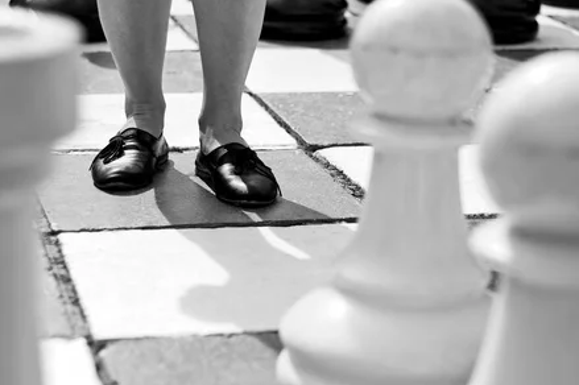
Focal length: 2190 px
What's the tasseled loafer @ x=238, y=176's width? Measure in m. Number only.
0.08
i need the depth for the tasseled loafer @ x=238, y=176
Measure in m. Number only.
3.02
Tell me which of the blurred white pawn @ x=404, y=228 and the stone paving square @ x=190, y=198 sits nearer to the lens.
blurred white pawn
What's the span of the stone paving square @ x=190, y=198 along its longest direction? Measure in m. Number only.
0.43
